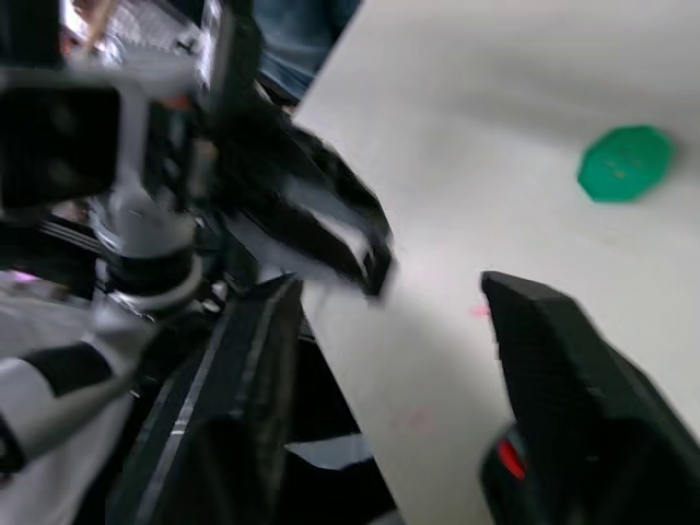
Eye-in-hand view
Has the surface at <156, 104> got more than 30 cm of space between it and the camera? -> No
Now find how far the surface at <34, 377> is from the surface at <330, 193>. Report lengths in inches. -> 11.8 in
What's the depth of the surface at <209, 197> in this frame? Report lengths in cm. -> 15.4 cm
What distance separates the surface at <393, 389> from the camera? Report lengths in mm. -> 298 mm
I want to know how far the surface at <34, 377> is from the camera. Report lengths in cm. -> 31.1 cm
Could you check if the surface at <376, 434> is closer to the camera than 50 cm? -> Yes
